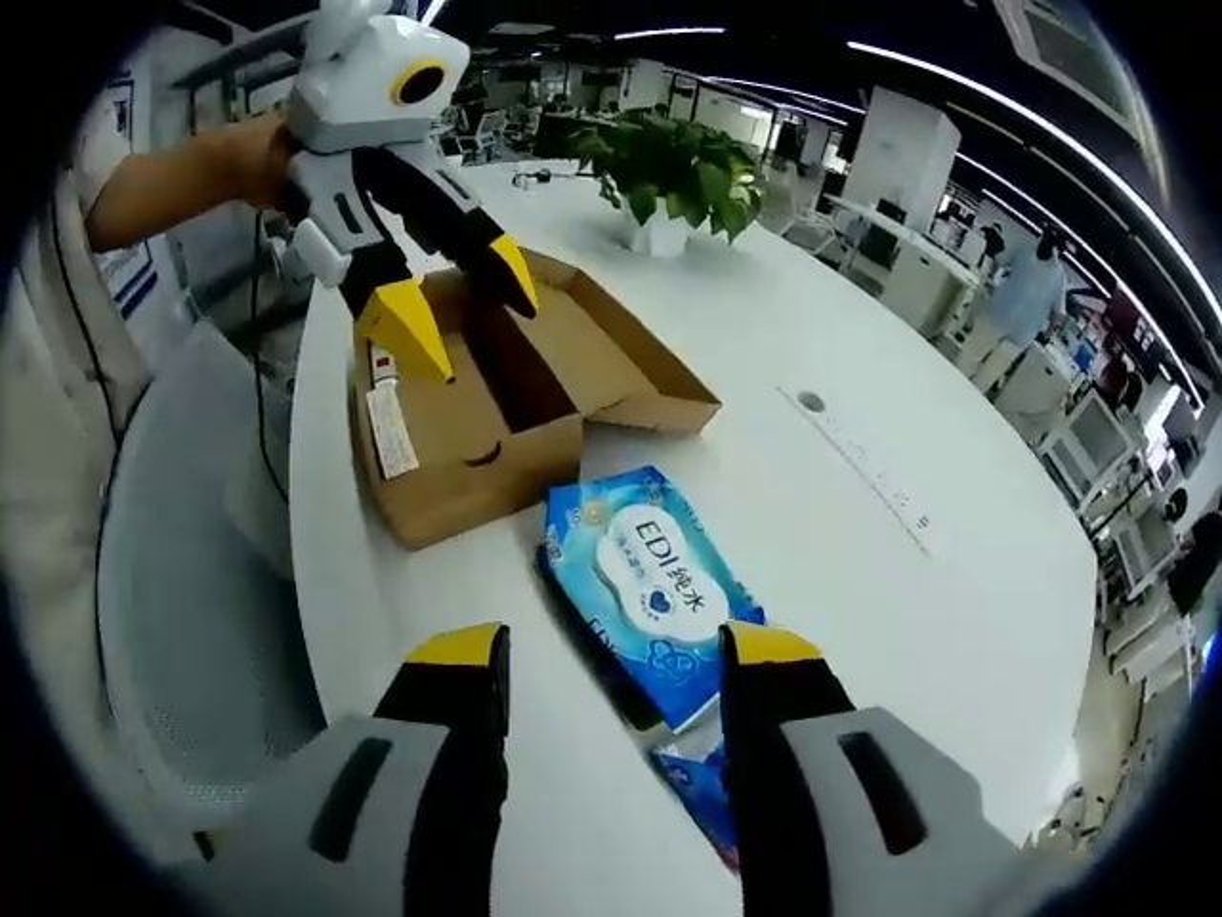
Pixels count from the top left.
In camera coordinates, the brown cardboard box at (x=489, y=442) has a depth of 365 mm.
